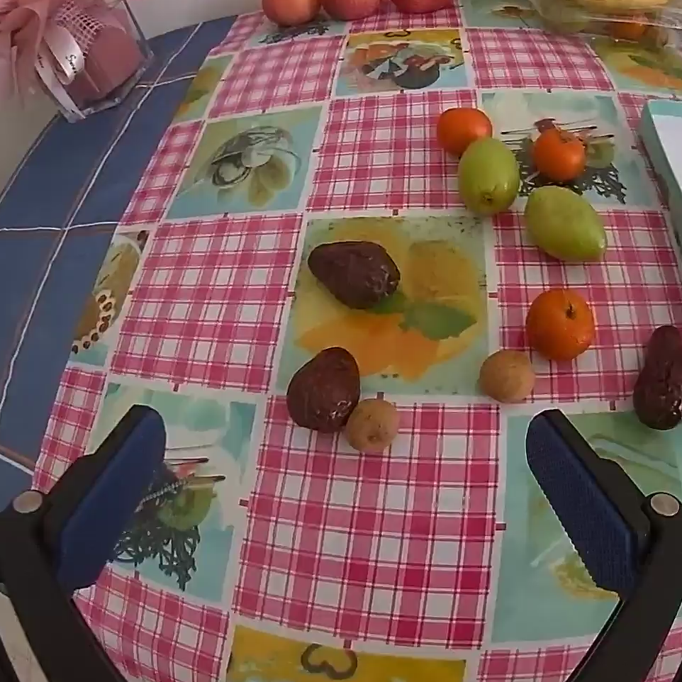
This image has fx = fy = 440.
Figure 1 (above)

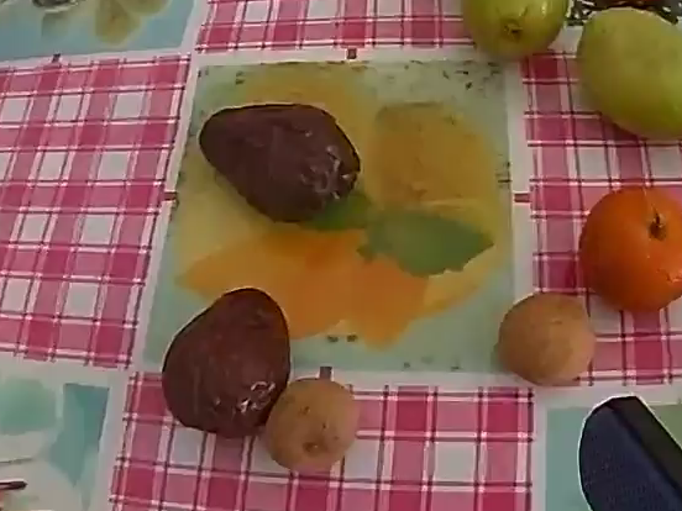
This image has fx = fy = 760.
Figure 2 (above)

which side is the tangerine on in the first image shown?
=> Right
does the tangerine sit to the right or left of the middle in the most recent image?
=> Right
